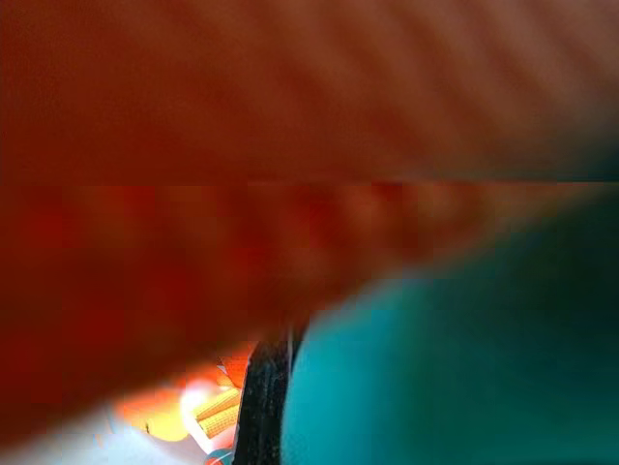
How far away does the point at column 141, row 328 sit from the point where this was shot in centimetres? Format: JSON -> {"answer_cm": 7.3}
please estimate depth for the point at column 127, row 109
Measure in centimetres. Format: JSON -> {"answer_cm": 6.9}
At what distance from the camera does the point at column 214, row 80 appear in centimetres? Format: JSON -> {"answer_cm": 7.3}
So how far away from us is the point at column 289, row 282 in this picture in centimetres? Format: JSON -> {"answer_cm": 7.9}
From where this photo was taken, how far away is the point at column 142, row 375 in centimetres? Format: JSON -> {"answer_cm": 7.4}
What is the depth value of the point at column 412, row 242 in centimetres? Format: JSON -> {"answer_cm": 8.1}
